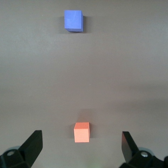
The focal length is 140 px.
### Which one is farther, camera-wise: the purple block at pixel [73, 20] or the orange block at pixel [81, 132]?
I think the orange block.

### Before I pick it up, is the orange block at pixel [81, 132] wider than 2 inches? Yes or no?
Yes

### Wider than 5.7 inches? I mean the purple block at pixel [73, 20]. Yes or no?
No

